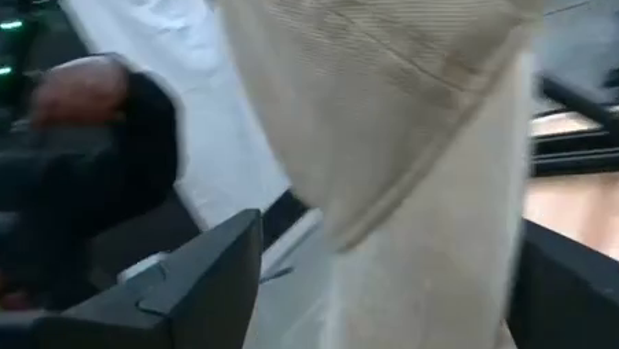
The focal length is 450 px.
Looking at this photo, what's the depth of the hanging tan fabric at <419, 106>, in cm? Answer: 7.7 cm
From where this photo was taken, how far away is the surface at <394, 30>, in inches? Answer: 3.0 in
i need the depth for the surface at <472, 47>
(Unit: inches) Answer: 2.8 in
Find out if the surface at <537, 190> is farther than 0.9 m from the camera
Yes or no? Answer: No
